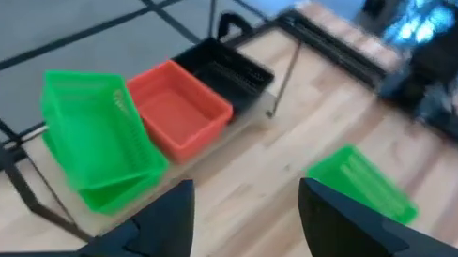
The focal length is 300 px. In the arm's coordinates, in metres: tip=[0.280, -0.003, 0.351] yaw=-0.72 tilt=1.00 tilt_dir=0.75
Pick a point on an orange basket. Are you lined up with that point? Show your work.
Orange basket: pixel (184, 112)
Where the gripper would land, going straight down: below the picture
Error right in the picture ≈ -0.025 m
Error up in the picture ≈ 0.304 m
Picture right, in the arm's axes = (cos(yaw), sin(yaw)) = (cos(-0.72), sin(-0.72)) = (0.752, -0.659)
Picture up, in the arm's axes = (-sin(yaw), cos(yaw)) = (0.659, 0.752)
Move = error right × picture right + error up × picture up = -0.025 × (0.752, -0.659) + 0.304 × (0.659, 0.752) = (0.182, 0.245) m
New position = tip + move = (0.280, -0.003) + (0.182, 0.245) = (0.462, 0.242) m
Distance to move = √(0.182² + 0.245²) = 0.305 m
Lined up (within 0.02 m)? 0.305 ≥ 0.02, so no
